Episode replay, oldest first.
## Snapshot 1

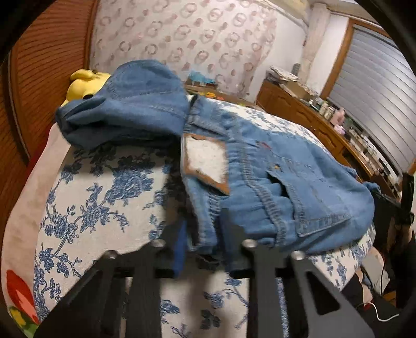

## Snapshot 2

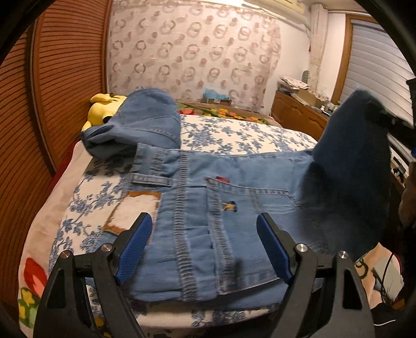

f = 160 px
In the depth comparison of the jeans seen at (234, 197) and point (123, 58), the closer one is the jeans seen at (234, 197).
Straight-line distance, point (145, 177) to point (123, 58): 2.076 metres.
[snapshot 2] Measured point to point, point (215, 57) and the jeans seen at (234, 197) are 2.063 metres apart.
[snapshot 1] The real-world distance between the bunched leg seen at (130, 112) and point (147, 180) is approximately 0.073 metres.
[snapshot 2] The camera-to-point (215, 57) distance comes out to 1.621 metres.
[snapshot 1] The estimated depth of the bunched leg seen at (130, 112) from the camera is 0.139 metres.
